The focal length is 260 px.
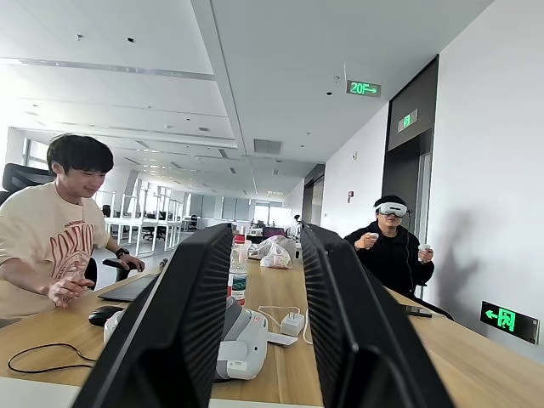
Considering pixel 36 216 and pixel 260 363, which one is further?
pixel 36 216

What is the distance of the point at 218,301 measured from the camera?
0.077 metres

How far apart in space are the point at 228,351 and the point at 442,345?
571 mm

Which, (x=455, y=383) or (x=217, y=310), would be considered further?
(x=455, y=383)

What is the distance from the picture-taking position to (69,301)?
72.1 centimetres

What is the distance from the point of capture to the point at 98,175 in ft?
3.022

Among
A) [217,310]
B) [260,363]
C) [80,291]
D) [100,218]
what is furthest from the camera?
[100,218]

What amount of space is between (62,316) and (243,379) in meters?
0.491

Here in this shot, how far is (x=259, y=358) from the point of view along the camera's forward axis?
43.6cm

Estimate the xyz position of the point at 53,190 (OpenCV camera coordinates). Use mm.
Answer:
(-770, -95, 898)

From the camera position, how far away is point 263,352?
0.447 metres

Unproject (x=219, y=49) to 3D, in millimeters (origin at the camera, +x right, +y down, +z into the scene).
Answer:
(-474, -1479, 2266)

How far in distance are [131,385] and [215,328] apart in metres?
0.028

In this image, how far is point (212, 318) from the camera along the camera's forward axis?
73 mm

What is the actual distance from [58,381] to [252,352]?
298 mm

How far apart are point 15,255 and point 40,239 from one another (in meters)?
0.078

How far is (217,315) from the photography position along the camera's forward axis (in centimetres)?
7.6

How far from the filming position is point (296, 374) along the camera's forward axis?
1.544 feet

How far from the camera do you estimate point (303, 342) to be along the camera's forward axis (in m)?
0.598

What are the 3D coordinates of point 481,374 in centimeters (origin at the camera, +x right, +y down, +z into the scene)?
(43.0, 32.3, 52.7)

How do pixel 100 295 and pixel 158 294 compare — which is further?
pixel 100 295

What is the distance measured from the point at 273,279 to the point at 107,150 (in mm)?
871

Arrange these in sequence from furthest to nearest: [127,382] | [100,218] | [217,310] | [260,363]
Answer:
[100,218] > [260,363] > [217,310] > [127,382]
